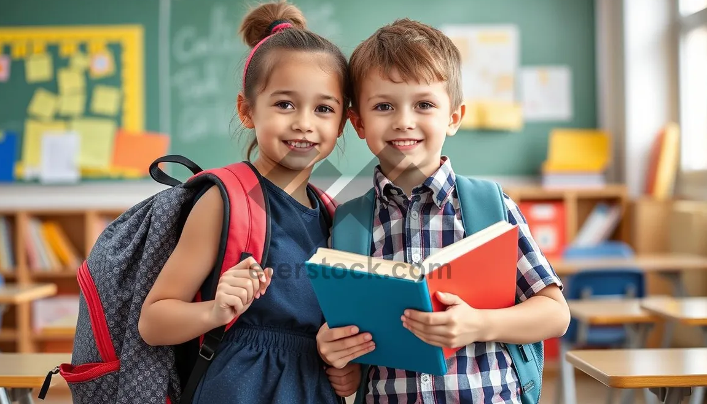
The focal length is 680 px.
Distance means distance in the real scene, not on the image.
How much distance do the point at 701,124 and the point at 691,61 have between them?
0.45 meters

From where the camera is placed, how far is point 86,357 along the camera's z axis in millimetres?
1201

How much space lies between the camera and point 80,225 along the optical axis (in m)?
4.79

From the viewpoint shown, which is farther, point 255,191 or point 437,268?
point 255,191

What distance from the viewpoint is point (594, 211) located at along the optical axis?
15.2 ft

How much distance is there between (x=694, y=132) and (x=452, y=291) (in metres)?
3.87

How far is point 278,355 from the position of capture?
3.94 ft

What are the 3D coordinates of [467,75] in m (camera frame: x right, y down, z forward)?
(0.81, -0.90, 4.83)

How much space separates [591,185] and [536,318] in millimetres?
3612

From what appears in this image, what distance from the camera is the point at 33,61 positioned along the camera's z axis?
476cm

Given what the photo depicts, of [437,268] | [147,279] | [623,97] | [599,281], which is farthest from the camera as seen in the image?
[623,97]

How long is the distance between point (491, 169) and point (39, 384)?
148 inches

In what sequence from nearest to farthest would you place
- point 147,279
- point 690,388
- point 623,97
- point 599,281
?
point 147,279
point 690,388
point 599,281
point 623,97

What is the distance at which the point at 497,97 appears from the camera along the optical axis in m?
4.83

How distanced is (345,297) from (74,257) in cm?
405

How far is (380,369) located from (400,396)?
7cm

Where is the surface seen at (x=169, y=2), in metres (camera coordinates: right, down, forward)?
(-1.29, -1.40, 4.76)

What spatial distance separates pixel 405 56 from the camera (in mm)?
1255

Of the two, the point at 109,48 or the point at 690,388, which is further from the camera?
the point at 109,48

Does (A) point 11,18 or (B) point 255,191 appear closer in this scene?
(B) point 255,191

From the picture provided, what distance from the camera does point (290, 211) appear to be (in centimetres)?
128

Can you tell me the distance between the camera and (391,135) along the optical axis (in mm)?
1247

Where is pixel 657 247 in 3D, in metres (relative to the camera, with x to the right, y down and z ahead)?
(1.93, 0.29, 4.33)
